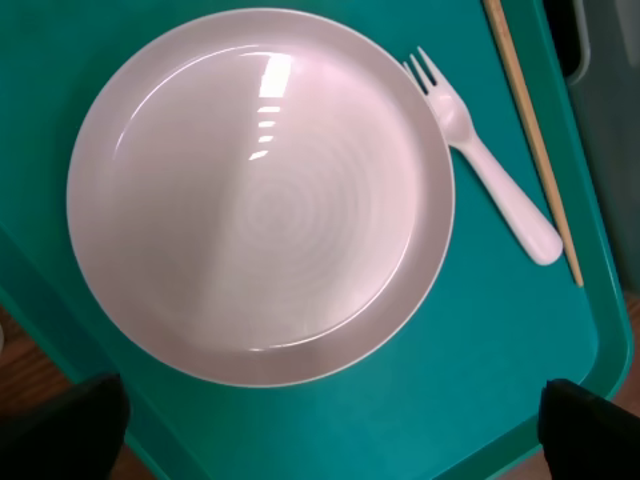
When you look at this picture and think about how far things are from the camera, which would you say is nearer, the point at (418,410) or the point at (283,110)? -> The point at (283,110)
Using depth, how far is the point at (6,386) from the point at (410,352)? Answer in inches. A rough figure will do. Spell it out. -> Nine inches
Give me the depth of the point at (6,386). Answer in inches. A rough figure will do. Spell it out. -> Nine inches
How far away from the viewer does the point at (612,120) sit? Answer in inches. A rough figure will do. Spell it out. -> Nine inches
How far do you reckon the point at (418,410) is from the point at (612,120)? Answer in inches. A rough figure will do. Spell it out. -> Eight inches
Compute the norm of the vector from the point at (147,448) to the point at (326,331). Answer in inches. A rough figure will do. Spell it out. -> Five inches
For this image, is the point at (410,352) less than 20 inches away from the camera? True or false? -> True
